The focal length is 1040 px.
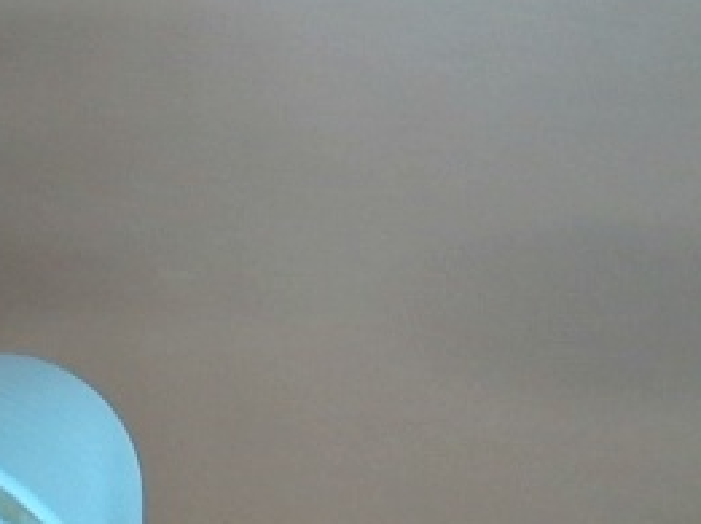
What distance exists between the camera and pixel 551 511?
48.7cm

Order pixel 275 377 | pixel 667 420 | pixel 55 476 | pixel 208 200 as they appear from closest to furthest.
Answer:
pixel 55 476, pixel 208 200, pixel 275 377, pixel 667 420

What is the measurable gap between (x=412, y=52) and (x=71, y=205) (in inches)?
5.88

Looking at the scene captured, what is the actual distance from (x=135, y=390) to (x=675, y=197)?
0.238m

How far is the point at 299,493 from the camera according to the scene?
466 millimetres

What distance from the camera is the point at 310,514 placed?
1.543 ft

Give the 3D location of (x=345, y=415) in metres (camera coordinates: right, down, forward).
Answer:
(-0.004, 0.066, 0.458)

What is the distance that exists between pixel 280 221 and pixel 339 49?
0.240ft

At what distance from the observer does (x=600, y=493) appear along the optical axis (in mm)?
487

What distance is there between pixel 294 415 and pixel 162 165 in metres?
0.124

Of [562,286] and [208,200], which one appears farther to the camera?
[562,286]

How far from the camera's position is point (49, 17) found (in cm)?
38.9

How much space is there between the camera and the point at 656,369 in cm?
47.2

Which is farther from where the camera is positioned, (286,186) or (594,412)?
(594,412)

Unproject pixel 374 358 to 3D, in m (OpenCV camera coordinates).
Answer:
(0.009, 0.041, 0.452)

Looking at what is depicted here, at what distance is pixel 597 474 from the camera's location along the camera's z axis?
0.484m

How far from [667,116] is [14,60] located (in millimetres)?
261

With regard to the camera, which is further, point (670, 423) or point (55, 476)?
point (670, 423)

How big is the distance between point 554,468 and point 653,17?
19.7 cm

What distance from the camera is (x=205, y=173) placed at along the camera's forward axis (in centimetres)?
41.7

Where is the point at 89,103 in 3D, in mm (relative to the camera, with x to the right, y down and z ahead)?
(-103, -63, 401)

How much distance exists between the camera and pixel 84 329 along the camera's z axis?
42.9cm

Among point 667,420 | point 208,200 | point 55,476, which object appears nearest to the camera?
point 55,476
